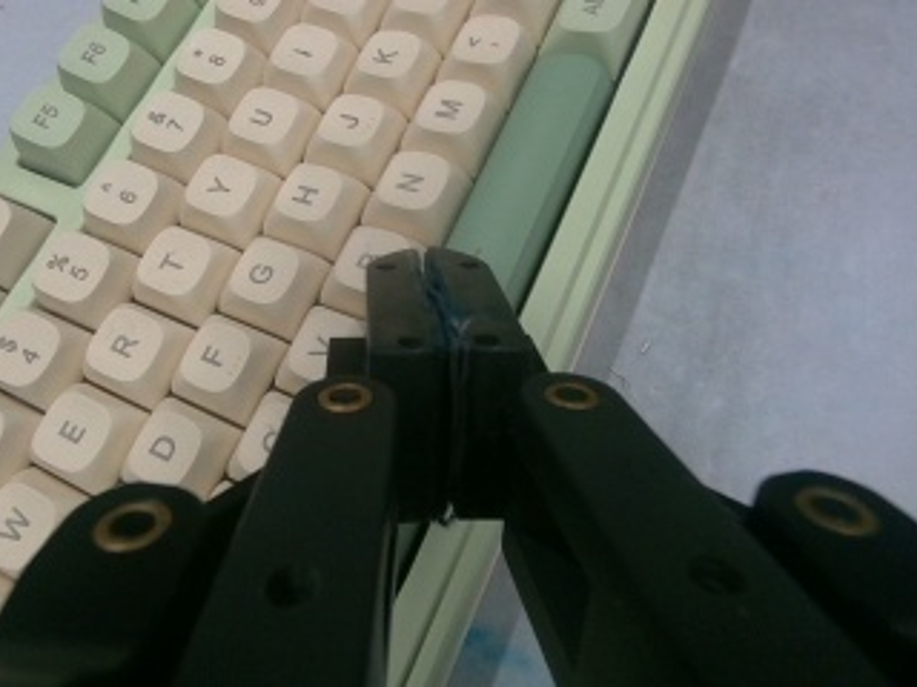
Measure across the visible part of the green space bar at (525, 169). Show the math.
True size ~ 1.6 cm
Edge pixels: (491, 154), (567, 188)
Size in the image = sqrt((567 - 491)**2 + (188 - 154)**2) = 83 px
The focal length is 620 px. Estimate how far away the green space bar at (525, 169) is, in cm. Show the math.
Distance from the camera = focal length * true size / size in the image = 620 * 1.6 / 83 = 12.0 cm
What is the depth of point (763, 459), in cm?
11.9
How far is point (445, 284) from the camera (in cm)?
9.6
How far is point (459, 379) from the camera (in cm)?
8.4
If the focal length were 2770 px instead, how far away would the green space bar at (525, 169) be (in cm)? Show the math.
Distance from the camera = focal length * true size / size in the image = 2770 * 1.6 / 83 = 53.4 cm
